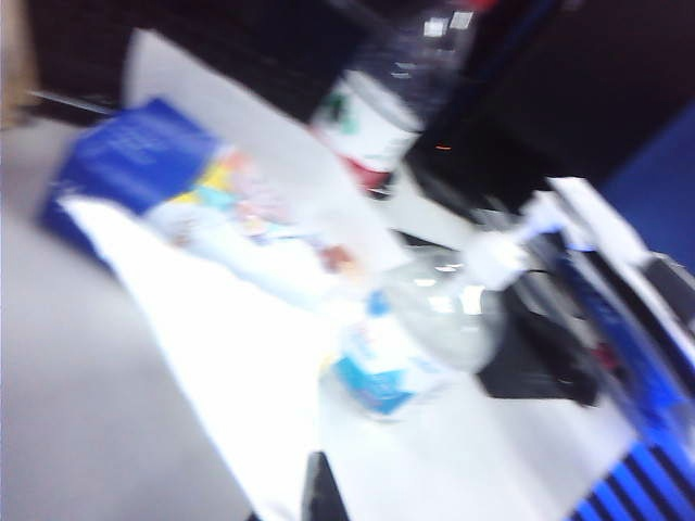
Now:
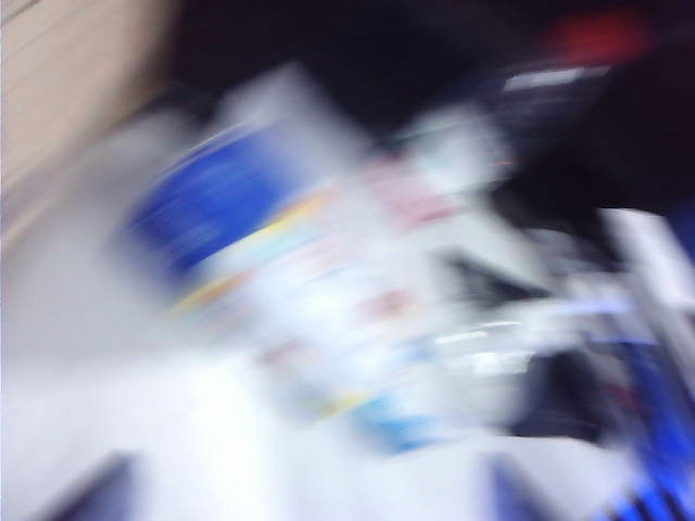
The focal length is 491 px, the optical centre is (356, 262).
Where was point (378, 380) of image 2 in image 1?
[349, 335]
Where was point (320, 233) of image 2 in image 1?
[265, 183]
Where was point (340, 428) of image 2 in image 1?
[317, 396]
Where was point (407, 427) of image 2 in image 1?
[387, 380]
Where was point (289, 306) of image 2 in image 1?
[242, 261]
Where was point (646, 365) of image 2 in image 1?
[617, 317]
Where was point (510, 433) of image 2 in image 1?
[496, 394]
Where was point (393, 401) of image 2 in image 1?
[368, 355]
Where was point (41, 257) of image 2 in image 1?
out of view
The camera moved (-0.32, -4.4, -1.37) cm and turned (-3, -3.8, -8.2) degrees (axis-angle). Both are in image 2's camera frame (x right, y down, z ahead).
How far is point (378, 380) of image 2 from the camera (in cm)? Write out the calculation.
Same point in image 1: (349, 335)
Lens distortion: small
Without the rotation = (349, 335) rotated by (3, 3.8, 8.2) degrees = (373, 310)
Parallax in y = 310 − 380 = -70 px
Pixels from centre = 310 − 262 = 48 px
Depth = (focal length × move down − pixels from centre × move ahead) ÷ parallax = (491 × (-4.4) − 48 × (-1.37)) ÷ (-70) = (-2160.4 − (-65.76)) ÷ (-70) = -2094.64 ÷ (-70) = 29.9 cm
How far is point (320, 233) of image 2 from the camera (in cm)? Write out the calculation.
Same point in image 1: (265, 183)
Lens distortion: small
Without the rotation = (265, 183) rotated by (3, 3.8, 8.2) degrees = (311, 147)
Parallax in y = 147 − 233 = -86 px
Pixels from centre = 147 − 262 = -115 px
Depth = (focal length × move down − pixels from centre × move ahead) ÷ parallax = (491 × (-4.4) − (-115) × (-1.37)) ÷ (-86) = (-2160.4 − 157.55) ÷ (-86) = -2317.95 ÷ (-86) = 27.0 cm
